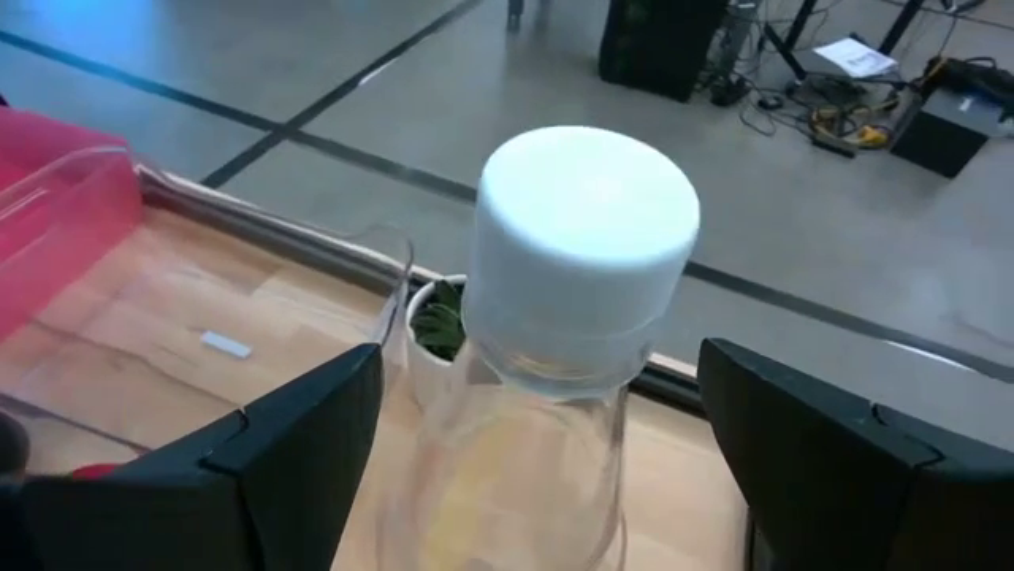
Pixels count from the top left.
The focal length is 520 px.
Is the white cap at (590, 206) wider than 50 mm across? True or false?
False.
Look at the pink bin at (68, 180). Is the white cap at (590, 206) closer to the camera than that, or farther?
Closer.
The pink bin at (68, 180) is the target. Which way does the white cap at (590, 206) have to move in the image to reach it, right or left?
Left.
